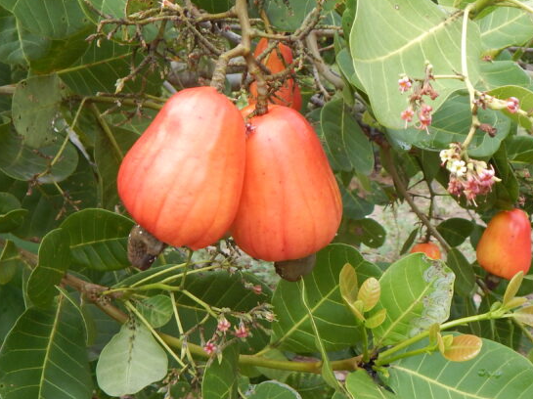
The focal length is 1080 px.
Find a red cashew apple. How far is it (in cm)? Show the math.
Pixel: (186, 168)
Edge pixels: (166, 243), (210, 88)
Size in the image = sqrt((210 - 166)**2 + (243 - 88)**2) = 161 px
Real size ~ 7.4 cm
Depth = focal length * real size / size in the image = 1080 * 7.4 / 161 = 49.6 cm
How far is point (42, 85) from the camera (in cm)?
69.3
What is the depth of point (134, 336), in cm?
65.4
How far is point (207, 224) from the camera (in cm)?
49.9
